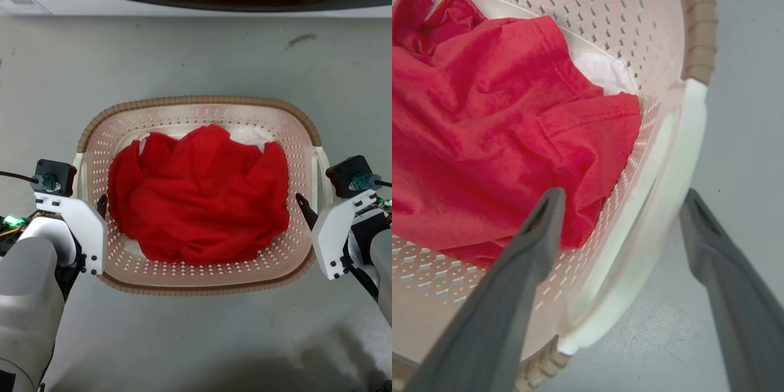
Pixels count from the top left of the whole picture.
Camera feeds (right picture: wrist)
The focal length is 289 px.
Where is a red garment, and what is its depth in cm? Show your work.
Pixel: (477, 136)
Edge pixels: (433, 250), (520, 18)
Span in pixels = sqrt((520 - 433)**2 + (250 - 18)**2) = 248 px
Actual span ~ 17.1 cm
Distance from the camera = focal length * actual span / span in pixels = 289 * 17.1 / 248 = 19.9 cm
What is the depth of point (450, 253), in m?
0.201
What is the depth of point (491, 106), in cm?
20.3
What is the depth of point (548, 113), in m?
0.201
